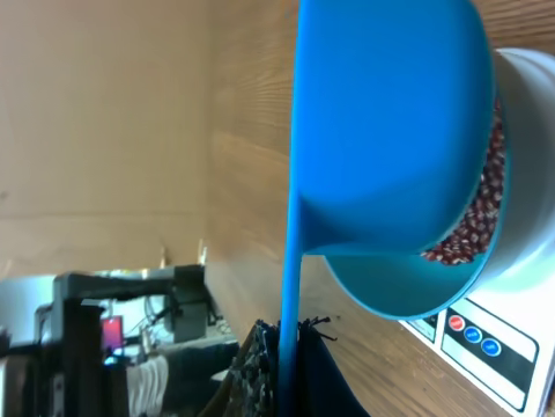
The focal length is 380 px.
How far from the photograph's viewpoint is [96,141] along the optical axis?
879 millimetres

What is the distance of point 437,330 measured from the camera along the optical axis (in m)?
0.283

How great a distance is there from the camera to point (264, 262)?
65.6 cm

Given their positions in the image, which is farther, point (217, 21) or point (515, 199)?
point (217, 21)

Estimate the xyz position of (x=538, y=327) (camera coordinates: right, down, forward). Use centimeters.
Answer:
(15.0, 6.8, 20.8)

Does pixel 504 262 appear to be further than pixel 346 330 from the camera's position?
No

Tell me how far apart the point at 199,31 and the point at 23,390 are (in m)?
0.845

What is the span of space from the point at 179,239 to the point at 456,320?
87.6cm

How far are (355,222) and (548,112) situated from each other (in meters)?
0.147

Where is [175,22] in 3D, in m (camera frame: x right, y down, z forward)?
(-0.234, -0.426, 0.866)

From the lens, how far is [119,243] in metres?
0.978

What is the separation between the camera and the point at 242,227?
2.488 ft

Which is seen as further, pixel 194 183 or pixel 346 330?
pixel 194 183

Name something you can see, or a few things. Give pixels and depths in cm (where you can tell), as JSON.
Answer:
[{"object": "bowl", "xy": [391, 290], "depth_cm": 23.5}, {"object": "scoop", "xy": [391, 127]}]

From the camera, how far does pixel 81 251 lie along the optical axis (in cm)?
94.4

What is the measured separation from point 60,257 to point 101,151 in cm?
28.0

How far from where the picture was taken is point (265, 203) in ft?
2.109

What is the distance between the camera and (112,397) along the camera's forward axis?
0.306 m
